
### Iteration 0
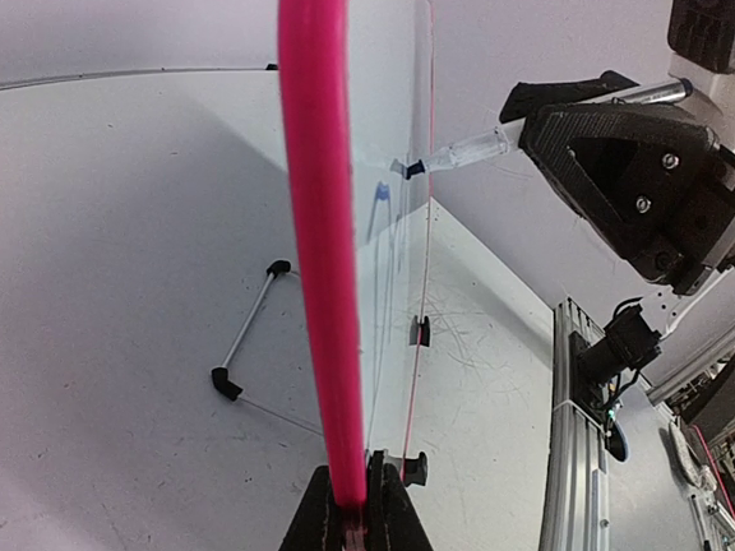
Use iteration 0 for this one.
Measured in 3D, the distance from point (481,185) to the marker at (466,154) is 67.3 centimeters.
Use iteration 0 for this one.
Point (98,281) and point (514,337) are 53.3 centimeters apart.

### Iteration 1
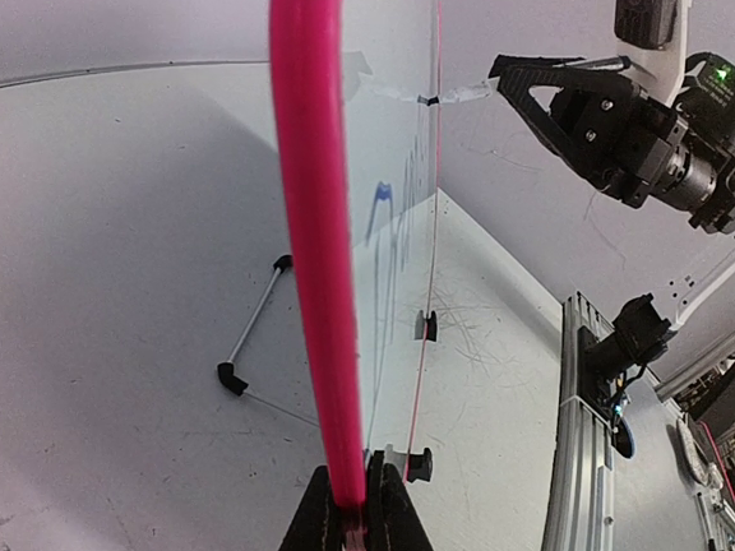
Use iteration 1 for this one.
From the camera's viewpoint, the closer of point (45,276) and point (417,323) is point (45,276).

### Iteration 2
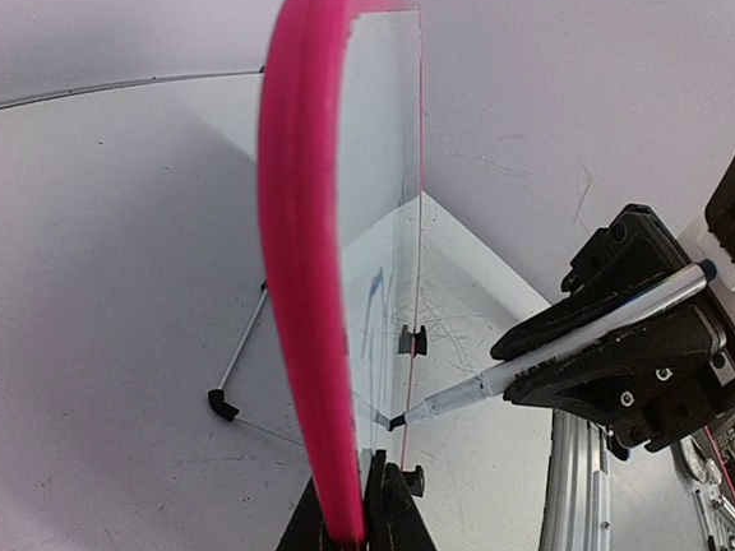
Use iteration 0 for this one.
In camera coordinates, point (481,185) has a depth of 77.2 centimeters.
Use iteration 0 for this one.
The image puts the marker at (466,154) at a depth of 13.5 centimeters.
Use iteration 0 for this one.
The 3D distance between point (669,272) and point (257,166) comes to 47.8 centimeters.
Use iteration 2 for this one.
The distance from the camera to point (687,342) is 12.4 centimeters.
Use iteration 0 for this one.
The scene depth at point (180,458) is 24.0 centimeters.
